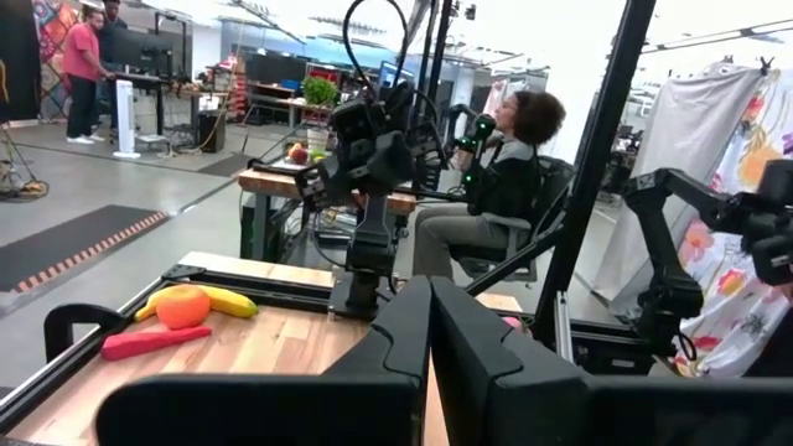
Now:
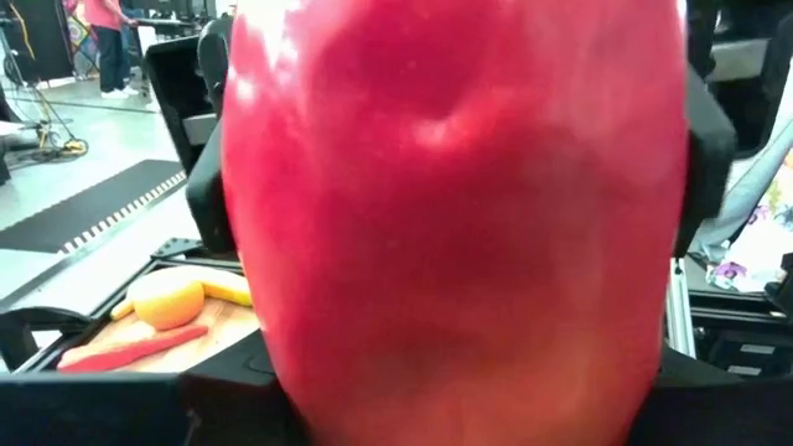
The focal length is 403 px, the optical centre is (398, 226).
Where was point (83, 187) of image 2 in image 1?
[41, 228]
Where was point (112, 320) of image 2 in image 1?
[134, 321]
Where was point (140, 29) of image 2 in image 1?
[118, 82]
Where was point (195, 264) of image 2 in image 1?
[200, 284]
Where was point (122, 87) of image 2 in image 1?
[89, 133]
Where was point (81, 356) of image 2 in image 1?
[119, 341]
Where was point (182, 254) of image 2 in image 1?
[187, 277]
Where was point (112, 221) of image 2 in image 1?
[71, 263]
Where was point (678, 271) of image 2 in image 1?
[562, 302]
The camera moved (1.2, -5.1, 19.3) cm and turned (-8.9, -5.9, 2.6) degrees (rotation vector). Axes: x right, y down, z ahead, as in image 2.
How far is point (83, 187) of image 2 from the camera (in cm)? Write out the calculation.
Match in image 1: (41, 228)
Lens distortion: small
Without the rotation = (41, 228) rotated by (8.9, 5.9, -2.6) degrees = (106, 182)
Shift in x = 106 - 83 = 23 px
Pixels from centre = 106 - 398 = -292 px
Depth = (focal length · move right - pixels from centre · move ahead) / shift = (403 · 1.2 - (-292) · 19.3) / 23 = (483.6 - (-5635.6)) / 23 = 6119.2 / 23 = 266.1 cm
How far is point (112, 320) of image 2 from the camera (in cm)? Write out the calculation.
Match in image 1: (134, 321)
Lens distortion: small
Without the rotation = (134, 321) rotated by (8.9, 5.9, -2.6) degrees = (198, 263)
Shift in x = 198 - 112 = 86 px
Pixels from centre = 198 - 398 = -200 px
Depth = (focal length · move right - pixels from centre · move ahead) / shift = (403 · 1.2 - (-200) · 19.3) / 86 = (483.6 - (-3860)) / 86 = 4343.6 / 86 = 50.5 cm
